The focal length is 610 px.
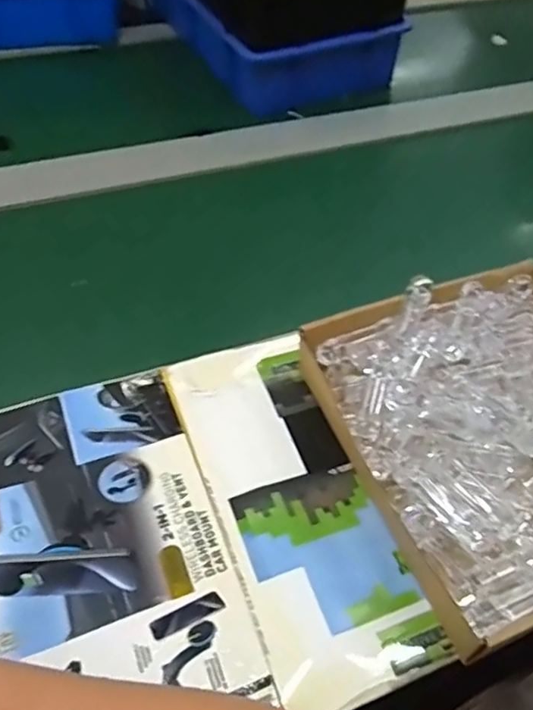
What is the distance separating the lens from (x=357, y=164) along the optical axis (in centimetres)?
87.8

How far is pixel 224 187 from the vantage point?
82.9 centimetres

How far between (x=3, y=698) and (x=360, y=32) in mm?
883

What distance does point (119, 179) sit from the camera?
0.80m

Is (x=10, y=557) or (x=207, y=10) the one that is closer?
(x=10, y=557)

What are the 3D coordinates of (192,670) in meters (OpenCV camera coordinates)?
(-0.050, 0.220, 0.409)

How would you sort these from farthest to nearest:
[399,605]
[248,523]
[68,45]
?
[68,45], [248,523], [399,605]

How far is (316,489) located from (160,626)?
15.9 centimetres

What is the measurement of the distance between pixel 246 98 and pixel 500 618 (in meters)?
0.76

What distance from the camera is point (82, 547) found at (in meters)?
0.47

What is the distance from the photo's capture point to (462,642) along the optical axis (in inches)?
16.14

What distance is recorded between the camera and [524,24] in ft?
4.03

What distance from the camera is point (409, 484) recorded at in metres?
0.46

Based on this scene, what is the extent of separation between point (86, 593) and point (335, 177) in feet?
2.10

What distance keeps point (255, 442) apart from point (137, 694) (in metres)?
0.23

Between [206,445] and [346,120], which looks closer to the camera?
[206,445]

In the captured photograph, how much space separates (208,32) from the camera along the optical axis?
963 millimetres

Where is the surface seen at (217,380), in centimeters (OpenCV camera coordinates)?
(-4.3, 2.7, 57.5)

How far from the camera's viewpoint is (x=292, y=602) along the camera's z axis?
1.421ft

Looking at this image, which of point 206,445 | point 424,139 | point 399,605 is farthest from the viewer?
point 424,139

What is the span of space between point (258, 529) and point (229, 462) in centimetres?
6.7

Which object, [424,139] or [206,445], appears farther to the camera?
[424,139]

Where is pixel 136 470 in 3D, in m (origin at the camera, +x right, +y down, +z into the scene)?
(-0.107, 0.099, 0.515)
